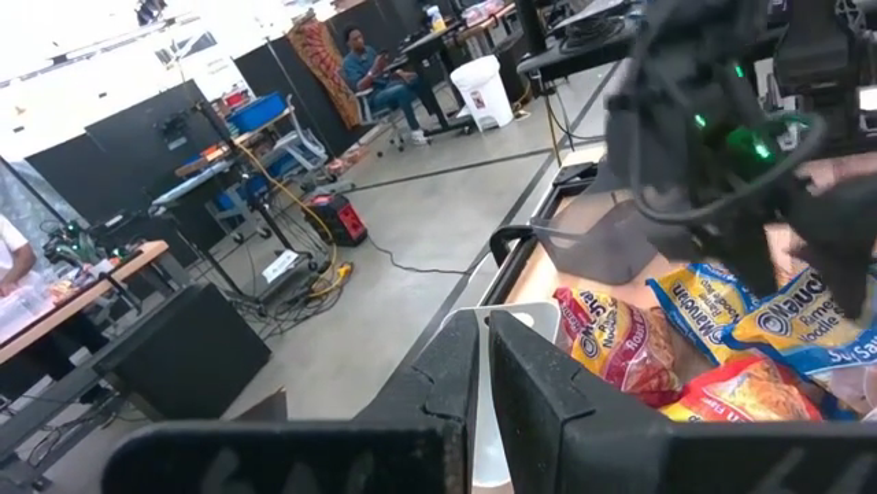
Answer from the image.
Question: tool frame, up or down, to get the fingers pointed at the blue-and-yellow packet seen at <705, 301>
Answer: down

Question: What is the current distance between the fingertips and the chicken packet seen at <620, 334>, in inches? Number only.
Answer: 13.4

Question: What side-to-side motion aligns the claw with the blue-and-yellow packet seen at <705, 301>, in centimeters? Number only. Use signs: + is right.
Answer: +24.6

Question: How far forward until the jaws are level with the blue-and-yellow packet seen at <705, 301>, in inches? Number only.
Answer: 11.6

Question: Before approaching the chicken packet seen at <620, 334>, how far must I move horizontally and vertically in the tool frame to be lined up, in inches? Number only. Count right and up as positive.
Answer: [+6.0, -6.1]

